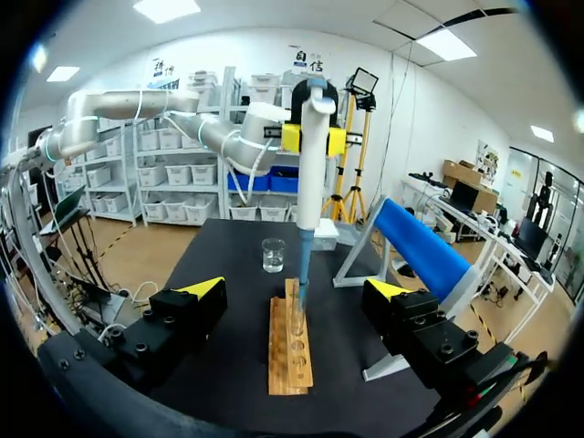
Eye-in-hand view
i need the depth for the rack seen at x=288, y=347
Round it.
26 cm.

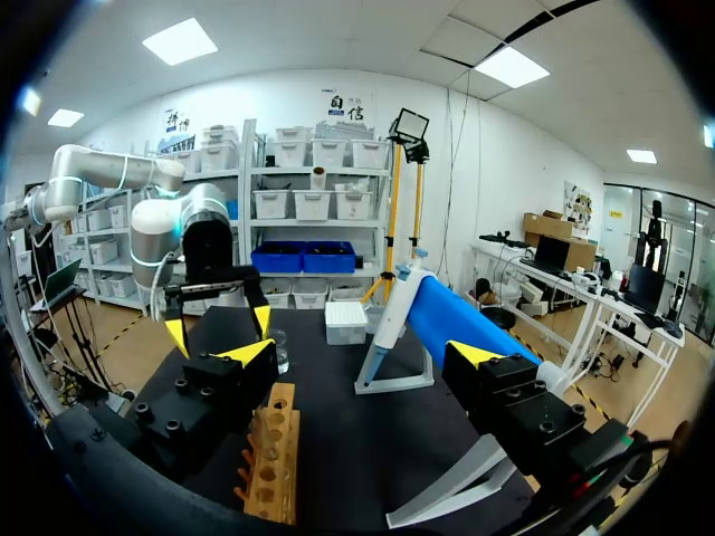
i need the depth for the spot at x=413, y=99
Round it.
213 cm.

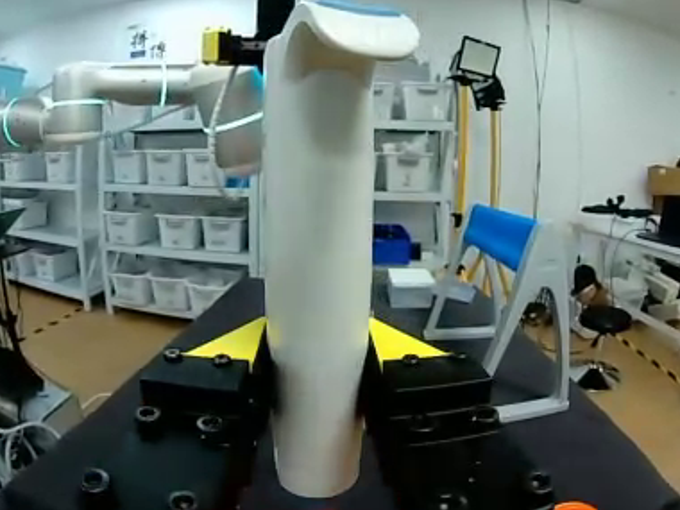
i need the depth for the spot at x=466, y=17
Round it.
237 cm.

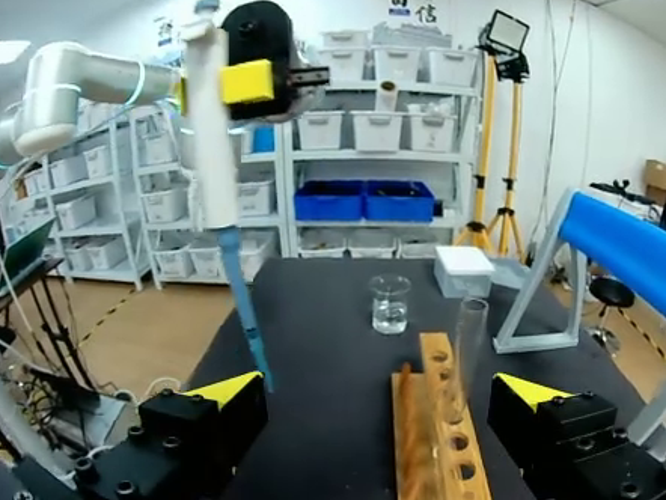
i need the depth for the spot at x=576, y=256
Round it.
37 cm.

